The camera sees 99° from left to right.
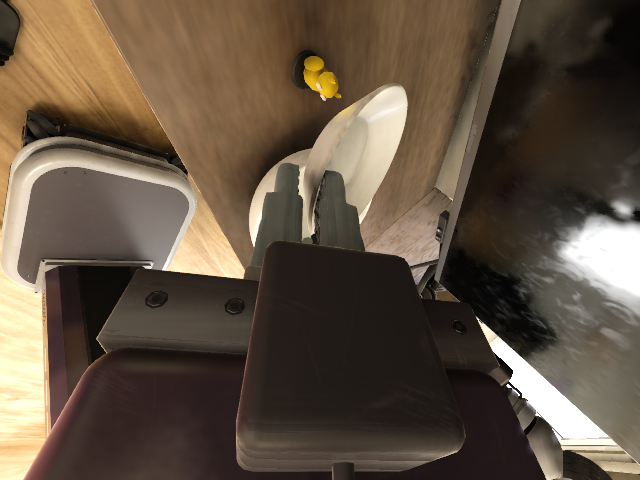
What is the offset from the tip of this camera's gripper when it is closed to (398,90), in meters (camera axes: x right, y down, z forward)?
(0.052, -0.057, 0.004)

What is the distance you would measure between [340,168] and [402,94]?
0.058 meters

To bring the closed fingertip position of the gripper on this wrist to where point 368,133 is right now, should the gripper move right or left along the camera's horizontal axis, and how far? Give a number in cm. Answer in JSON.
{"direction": "right", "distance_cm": 4.2}

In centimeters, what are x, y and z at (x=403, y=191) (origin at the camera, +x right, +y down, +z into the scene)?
(15.1, -8.8, 50.0)

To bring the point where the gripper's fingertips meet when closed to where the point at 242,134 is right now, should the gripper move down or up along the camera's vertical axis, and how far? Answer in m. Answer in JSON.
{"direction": "up", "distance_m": 0.069}

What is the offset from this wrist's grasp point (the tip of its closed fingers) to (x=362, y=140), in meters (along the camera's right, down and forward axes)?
(0.037, -0.042, 0.041)

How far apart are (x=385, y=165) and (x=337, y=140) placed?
0.101 meters

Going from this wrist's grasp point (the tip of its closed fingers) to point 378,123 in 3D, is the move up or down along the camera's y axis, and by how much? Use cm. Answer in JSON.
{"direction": "up", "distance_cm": 5.1}

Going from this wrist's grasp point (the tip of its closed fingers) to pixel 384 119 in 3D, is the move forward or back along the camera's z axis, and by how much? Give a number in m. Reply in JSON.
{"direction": "forward", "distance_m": 0.033}

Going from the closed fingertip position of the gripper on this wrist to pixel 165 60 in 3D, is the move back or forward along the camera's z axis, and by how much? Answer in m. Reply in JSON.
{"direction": "forward", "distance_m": 0.033}

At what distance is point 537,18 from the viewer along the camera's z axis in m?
0.219

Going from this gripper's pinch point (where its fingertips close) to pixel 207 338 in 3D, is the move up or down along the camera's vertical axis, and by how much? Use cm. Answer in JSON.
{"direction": "down", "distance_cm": 5.1}

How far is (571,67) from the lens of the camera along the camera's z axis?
22.1 centimetres

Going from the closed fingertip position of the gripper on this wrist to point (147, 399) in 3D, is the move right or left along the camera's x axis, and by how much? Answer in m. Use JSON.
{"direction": "left", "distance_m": 0.024}

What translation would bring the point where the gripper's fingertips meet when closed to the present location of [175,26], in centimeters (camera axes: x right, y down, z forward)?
(-8.7, -11.1, 2.5)

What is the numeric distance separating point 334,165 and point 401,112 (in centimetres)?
5.9

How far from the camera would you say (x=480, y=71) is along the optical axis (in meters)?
0.385

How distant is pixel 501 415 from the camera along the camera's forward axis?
0.200 ft

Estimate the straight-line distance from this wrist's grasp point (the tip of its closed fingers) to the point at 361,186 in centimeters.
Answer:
8.2

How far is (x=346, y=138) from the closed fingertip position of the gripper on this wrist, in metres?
0.047
